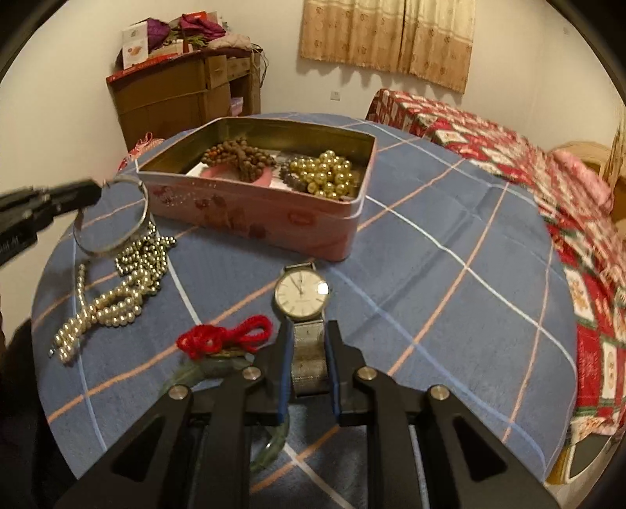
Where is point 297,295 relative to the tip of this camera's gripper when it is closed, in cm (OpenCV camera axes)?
(-0.6, -2.0, 0.9)

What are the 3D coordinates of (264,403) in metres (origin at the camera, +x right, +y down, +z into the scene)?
(-0.013, 0.042, 0.064)

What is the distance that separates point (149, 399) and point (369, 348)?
0.129m

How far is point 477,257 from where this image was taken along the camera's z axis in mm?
178

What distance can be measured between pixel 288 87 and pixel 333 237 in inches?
88.95

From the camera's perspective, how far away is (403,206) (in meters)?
0.220

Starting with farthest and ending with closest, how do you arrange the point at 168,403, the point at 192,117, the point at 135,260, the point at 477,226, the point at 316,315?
the point at 192,117 > the point at 477,226 > the point at 135,260 > the point at 316,315 > the point at 168,403

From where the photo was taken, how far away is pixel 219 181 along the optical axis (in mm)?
148

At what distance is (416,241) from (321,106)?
2.235m

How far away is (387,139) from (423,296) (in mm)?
295

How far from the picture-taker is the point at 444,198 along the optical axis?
237mm

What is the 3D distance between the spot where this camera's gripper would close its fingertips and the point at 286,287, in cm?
3.0

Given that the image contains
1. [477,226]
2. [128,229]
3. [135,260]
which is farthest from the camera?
[477,226]

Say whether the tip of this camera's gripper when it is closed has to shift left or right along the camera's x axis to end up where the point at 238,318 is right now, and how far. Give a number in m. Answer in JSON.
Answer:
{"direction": "left", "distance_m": 0.041}

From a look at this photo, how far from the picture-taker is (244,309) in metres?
0.142

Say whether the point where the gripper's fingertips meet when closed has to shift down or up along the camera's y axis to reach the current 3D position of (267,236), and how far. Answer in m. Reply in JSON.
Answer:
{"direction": "up", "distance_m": 0.059}

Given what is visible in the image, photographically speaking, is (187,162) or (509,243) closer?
(509,243)

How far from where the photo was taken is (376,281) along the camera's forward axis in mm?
160

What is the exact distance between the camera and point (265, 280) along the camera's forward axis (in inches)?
6.17

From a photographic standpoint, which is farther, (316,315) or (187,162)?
(187,162)

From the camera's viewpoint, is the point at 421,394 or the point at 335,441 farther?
the point at 335,441

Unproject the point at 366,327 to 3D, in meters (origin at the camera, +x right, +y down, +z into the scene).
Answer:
(0.037, 0.036, 0.137)

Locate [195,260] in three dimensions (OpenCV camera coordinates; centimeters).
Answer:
(-8.1, -0.5, 16.5)

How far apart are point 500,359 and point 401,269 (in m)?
0.102

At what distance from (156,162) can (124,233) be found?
77 mm

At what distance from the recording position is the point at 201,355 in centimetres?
10.1

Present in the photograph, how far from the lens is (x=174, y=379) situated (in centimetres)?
9.9
